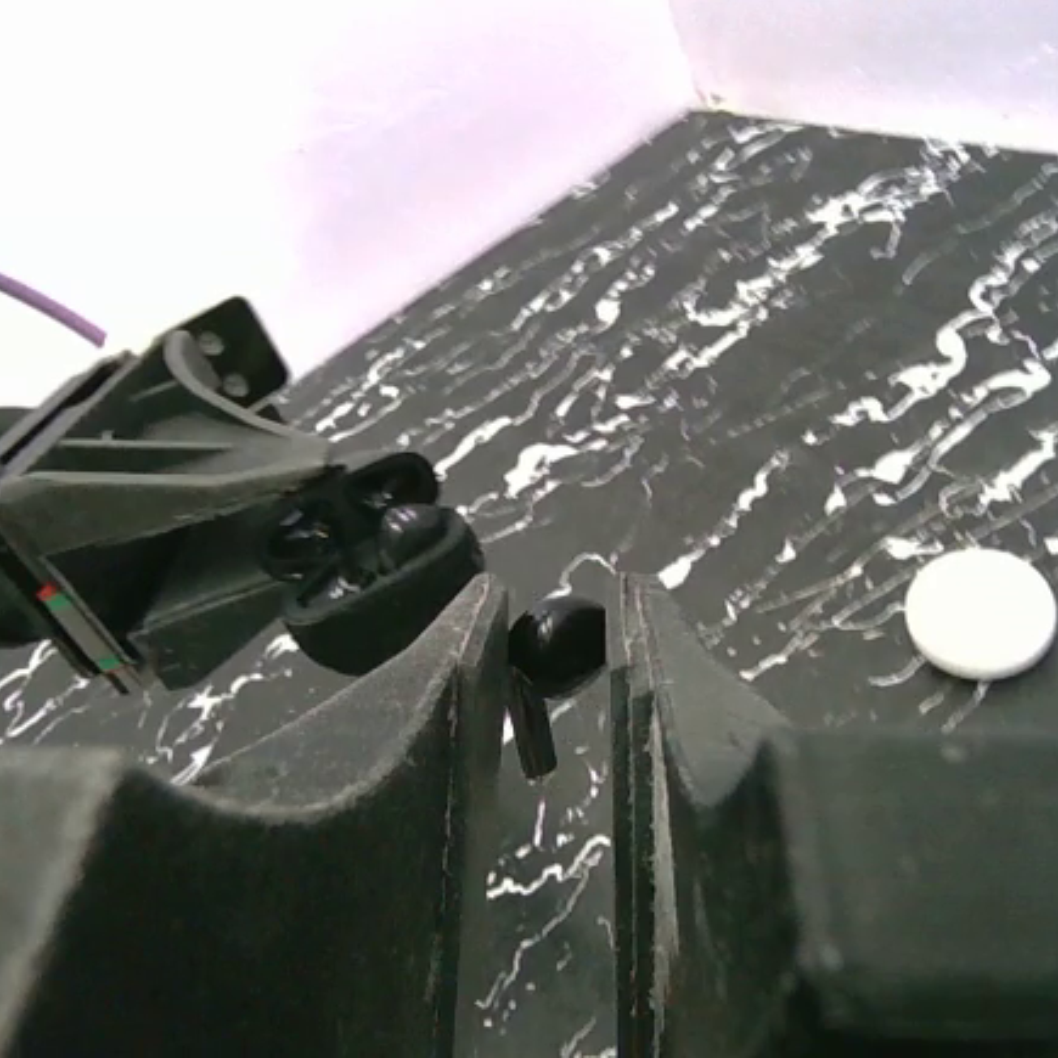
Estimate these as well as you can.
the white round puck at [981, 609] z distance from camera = 326 mm
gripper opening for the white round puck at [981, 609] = 49 mm
